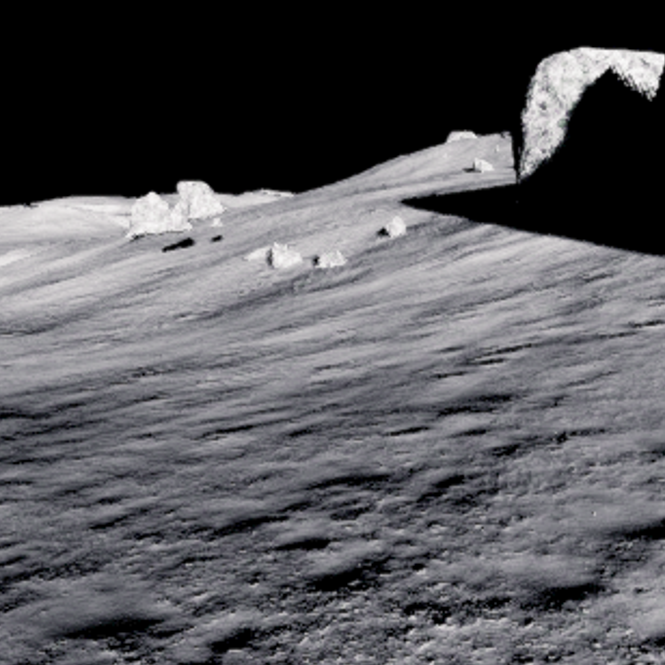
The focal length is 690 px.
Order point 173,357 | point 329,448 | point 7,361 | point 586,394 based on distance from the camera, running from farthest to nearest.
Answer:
point 7,361 → point 173,357 → point 586,394 → point 329,448

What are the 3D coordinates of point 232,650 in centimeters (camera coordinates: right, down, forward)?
(-90, 287, 587)

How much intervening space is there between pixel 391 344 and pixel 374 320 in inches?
151

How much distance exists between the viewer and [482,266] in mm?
27766

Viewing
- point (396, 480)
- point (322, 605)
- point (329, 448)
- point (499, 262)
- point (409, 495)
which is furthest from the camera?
point (499, 262)

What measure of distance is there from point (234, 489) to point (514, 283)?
16.1m

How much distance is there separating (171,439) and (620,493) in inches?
339

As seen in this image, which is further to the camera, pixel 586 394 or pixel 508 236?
pixel 508 236

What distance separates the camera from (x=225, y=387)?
1785 cm

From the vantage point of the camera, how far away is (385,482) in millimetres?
9484

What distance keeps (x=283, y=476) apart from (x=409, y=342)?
9.33 meters

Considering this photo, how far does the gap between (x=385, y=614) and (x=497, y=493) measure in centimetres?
298

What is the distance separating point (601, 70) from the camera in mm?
30117

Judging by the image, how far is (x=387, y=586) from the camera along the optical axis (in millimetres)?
6681

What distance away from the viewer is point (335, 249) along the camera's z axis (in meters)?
42.1

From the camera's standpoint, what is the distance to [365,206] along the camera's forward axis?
57857mm

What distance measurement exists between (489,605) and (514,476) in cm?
319

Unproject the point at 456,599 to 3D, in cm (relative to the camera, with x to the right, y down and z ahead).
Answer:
(119, 255, 629)

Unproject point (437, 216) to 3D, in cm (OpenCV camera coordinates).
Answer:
(633, -666, 4308)

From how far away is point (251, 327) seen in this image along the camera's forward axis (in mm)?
27088

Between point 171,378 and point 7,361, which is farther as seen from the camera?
point 7,361

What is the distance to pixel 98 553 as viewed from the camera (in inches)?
332

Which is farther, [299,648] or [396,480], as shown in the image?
[396,480]
